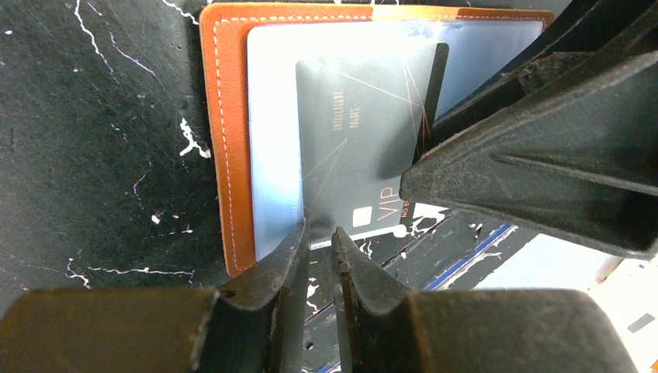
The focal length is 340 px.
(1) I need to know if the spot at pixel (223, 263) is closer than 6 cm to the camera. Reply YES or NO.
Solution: NO
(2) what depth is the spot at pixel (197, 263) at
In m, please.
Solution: Roughly 0.136 m from the viewpoint.
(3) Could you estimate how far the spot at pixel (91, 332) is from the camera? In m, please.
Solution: Approximately 0.031 m.
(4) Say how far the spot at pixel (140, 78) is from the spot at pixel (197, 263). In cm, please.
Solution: 7.4 cm
